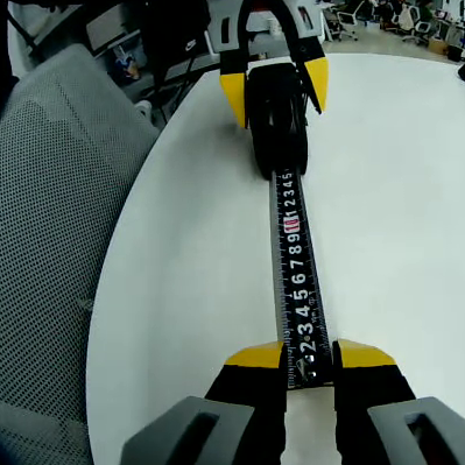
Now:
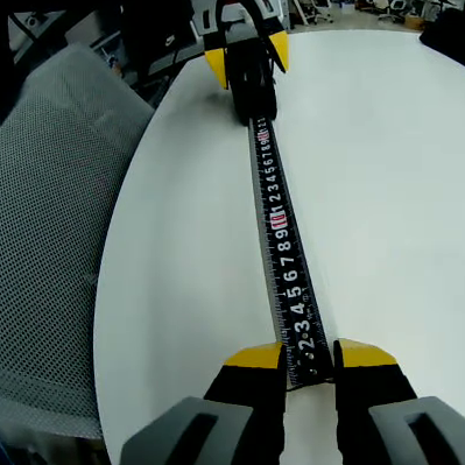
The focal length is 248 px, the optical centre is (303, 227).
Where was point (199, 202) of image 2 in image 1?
[205, 282]
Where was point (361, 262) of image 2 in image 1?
hidden
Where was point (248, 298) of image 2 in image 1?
hidden
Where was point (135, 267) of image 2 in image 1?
[129, 349]
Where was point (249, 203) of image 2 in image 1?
[269, 298]
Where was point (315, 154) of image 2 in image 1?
[354, 233]
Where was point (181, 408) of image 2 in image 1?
on the gripper
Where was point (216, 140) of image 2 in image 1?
[229, 190]
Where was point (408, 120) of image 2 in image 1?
[459, 188]
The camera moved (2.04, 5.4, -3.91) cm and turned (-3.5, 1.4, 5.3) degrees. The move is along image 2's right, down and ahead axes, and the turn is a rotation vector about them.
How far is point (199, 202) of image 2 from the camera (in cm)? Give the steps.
Same point in image 1: (205, 282)
Lens distortion: too large to triangulate
Estimated depth ≈ 19.3 cm
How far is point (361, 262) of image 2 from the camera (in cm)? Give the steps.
Same point in image 1: hidden, so can't triangulate
Estimated depth ≈ 15.2 cm
